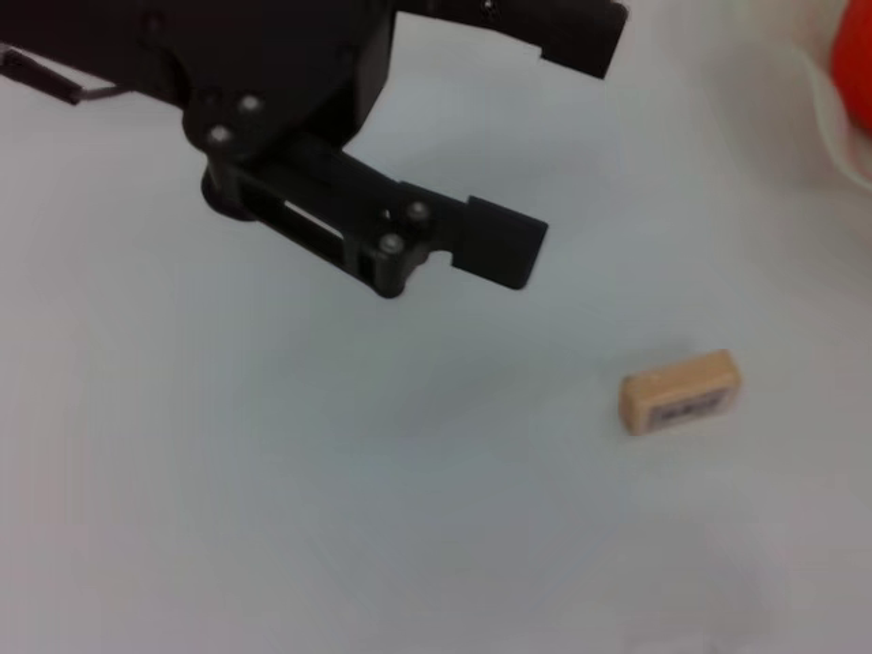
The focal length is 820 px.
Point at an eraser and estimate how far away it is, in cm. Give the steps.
Pixel: (695, 388)
Edge pixels: (620, 409), (739, 376)
Span in the image = √((739 - 620)² + (409 - 376)²) = 123 px
True span ≈ 3.5 cm
Distance from the camera = focal length × true span / span in the image = 820 × 3.5 / 123 = 23.3 cm
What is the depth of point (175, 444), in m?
0.263
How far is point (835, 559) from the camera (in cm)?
22.9
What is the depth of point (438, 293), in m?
0.281
